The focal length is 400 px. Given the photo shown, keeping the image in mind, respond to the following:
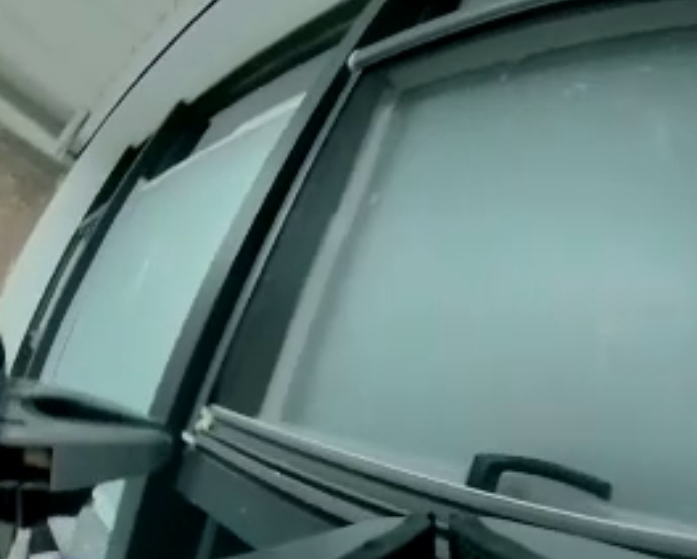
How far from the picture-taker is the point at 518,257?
44.3 cm

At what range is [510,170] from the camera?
20.48 inches

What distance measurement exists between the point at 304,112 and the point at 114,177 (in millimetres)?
2489

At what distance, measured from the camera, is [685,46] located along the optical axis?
42.5 centimetres

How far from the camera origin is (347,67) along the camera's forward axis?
0.805 meters

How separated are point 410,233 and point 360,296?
0.119 meters

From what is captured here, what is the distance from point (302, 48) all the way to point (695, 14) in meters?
1.453

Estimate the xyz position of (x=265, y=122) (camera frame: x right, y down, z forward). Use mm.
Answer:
(-264, -483, 1224)

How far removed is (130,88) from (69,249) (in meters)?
1.070

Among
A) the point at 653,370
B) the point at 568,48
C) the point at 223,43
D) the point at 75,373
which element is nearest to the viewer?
the point at 653,370

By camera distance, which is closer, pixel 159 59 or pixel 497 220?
pixel 497 220

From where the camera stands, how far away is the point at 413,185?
0.636 m

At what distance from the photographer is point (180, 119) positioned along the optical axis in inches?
84.59

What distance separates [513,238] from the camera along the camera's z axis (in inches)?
18.13

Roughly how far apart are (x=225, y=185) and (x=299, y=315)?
2.197 ft

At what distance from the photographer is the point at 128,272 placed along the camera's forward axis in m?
1.421

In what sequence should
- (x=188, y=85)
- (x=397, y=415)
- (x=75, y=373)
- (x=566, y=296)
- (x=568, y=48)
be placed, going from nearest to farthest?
(x=566, y=296) < (x=397, y=415) < (x=568, y=48) < (x=75, y=373) < (x=188, y=85)

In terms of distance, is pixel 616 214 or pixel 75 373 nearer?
pixel 616 214

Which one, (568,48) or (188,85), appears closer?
(568,48)

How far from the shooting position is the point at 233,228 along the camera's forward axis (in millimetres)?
689

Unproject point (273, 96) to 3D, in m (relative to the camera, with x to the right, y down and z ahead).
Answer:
(-0.328, -0.761, 1.632)

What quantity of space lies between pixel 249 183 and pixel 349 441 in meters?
0.767

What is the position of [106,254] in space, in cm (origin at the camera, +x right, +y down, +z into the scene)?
(-116.3, -13.5, 185.6)
